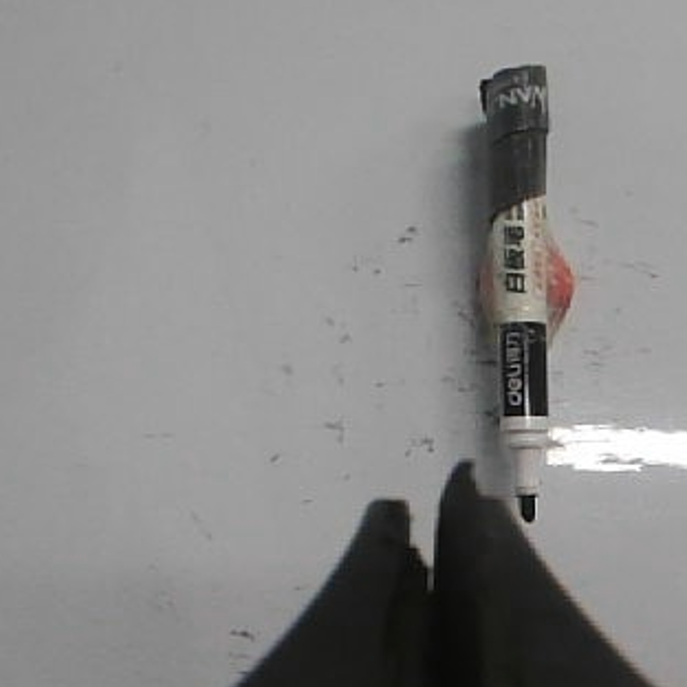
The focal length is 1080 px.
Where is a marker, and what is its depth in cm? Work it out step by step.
Pixel: (525, 280)
Edge pixels: (526, 67), (526, 520)
Size in the image = 520 − 67 = 453 px
Actual size ≈ 13.6 cm
Distance = focal length × actual size / size in the image = 1080 × 13.6 / 453 = 32.4 cm
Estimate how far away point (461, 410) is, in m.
0.342
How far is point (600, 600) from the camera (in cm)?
33.2
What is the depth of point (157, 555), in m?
0.337
